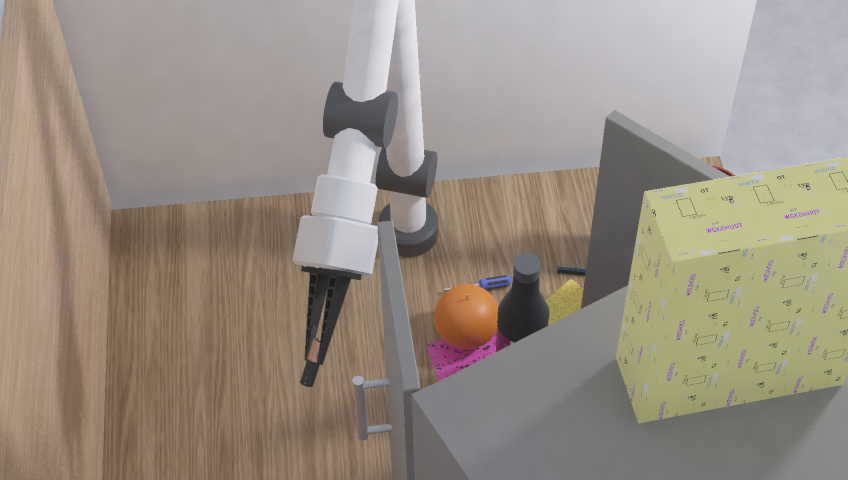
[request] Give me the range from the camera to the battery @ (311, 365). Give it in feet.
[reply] 4.9
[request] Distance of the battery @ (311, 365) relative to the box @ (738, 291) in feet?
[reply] 1.9
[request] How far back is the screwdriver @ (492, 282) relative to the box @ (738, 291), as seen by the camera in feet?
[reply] 2.8
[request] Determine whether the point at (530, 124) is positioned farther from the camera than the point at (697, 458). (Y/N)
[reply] Y
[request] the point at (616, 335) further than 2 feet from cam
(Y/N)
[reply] Y
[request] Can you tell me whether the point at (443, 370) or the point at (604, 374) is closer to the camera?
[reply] point at (604, 374)
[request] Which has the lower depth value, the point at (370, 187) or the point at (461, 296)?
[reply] point at (370, 187)
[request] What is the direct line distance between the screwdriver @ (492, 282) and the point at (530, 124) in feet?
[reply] 0.8
